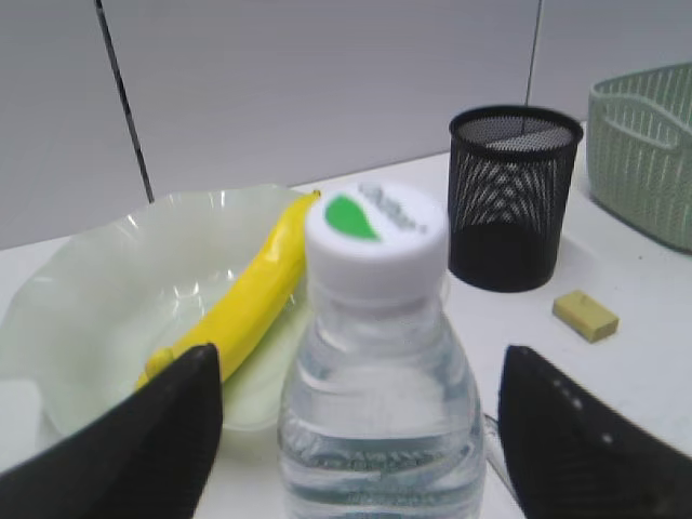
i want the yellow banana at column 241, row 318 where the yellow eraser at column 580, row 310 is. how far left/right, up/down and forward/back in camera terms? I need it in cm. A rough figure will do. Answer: right 20, up 0, forward 3
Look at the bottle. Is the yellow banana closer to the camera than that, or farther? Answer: farther
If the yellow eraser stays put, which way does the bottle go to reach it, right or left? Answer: right
